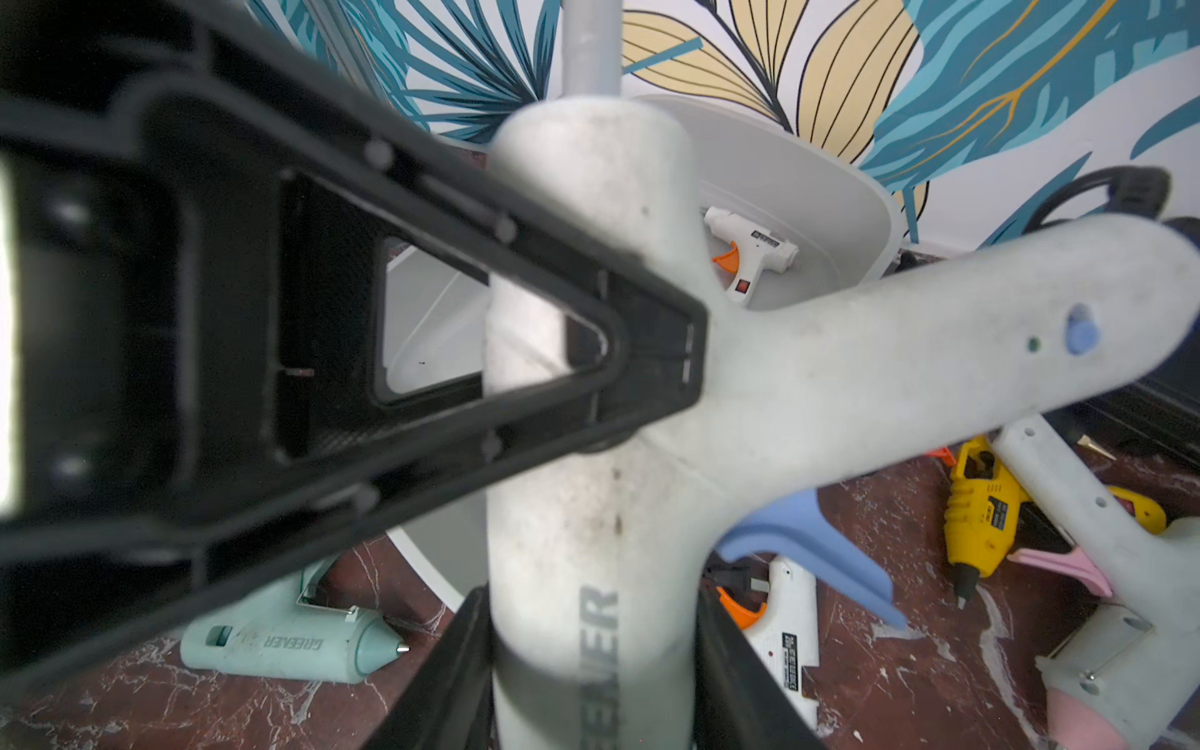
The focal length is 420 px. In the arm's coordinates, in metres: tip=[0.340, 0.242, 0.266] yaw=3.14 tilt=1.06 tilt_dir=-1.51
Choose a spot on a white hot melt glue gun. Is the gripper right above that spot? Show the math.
White hot melt glue gun: pixel (584, 519)
Spot straight below the gripper: (592, 609)
Gap right in the picture ≈ 0.002 m
Gap up in the picture ≈ 0.009 m
Picture right, in the arm's axes = (cos(yaw), sin(yaw)) = (cos(3.14), sin(3.14)) = (-1.000, 0.002)
Picture up, in the arm's axes = (-sin(yaw), cos(yaw)) = (-0.002, -1.000)
Move = gap right · picture right + gap up · picture up = 0.002 · (-1.000, 0.002) + 0.009 · (-0.002, -1.000) = (-0.002, -0.009) m
New position = tip + move = (0.340, 0.242) + (-0.002, -0.009) = (0.338, 0.233) m
Length of the move = √((-0.002)² + (-0.009)²) = 0.009 m
Lined up (within 0.02 m)? 0.009 < 0.02, so yes
